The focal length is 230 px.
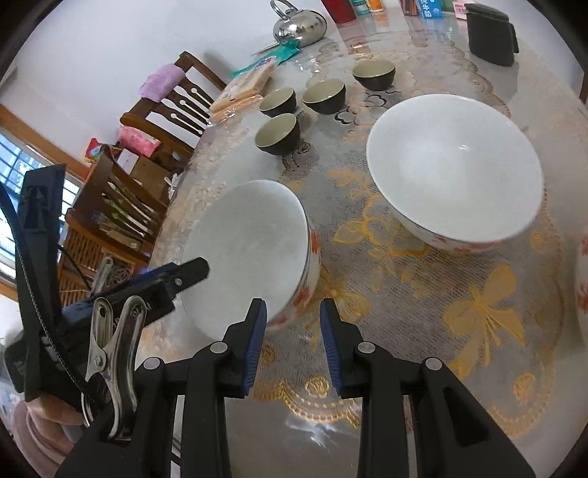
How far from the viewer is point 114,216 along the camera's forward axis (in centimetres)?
56.0

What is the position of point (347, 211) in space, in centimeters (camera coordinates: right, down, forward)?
(4.8, -3.2, 20.0)

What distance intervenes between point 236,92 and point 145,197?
65.4cm

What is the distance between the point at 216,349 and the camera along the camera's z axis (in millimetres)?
75

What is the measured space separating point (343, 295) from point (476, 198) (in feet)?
0.438

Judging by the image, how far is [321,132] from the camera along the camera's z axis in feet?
0.838

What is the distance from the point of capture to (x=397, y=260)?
0.534ft

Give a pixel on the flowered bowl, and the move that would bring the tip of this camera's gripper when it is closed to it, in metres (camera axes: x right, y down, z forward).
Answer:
(253, 249), offset (-0.033, -0.034, 0.041)

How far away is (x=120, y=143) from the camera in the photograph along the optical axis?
3.896 ft

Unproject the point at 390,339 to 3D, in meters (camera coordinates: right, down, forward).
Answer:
(0.069, 0.067, 0.144)

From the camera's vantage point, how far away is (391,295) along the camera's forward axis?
156 millimetres

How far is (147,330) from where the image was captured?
0.289 m

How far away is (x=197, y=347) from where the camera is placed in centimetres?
22.5

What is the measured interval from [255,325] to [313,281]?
0.189 ft

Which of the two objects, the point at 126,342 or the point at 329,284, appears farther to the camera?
the point at 329,284

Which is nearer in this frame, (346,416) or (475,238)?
(475,238)

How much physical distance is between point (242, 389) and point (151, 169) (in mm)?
1772

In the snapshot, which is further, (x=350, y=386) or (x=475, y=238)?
(x=475, y=238)
